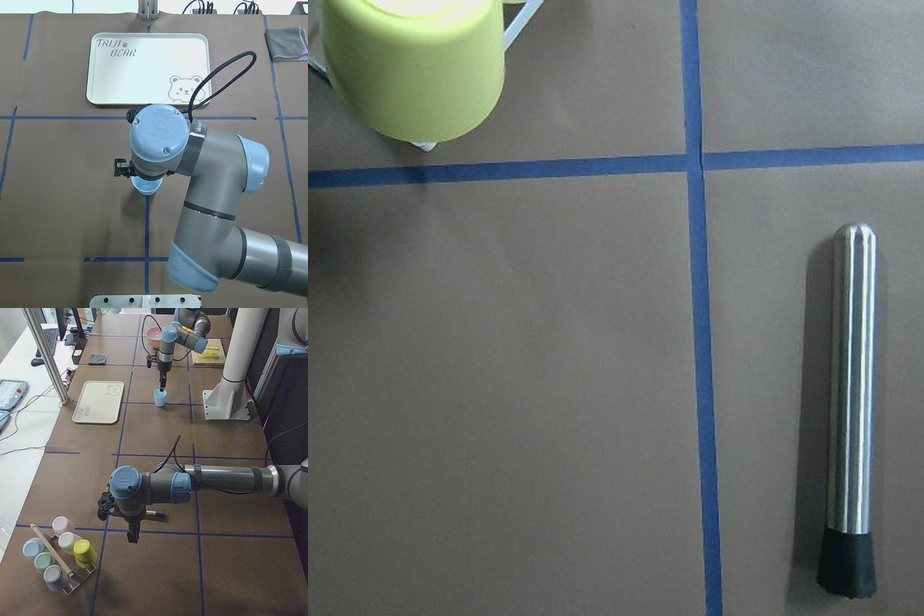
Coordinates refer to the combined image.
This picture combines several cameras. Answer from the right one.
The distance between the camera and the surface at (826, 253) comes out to 34.9 cm.
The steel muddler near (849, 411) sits 33.4 cm from the camera.
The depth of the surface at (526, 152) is 34.4 cm.
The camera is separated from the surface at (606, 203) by 34.6 cm.
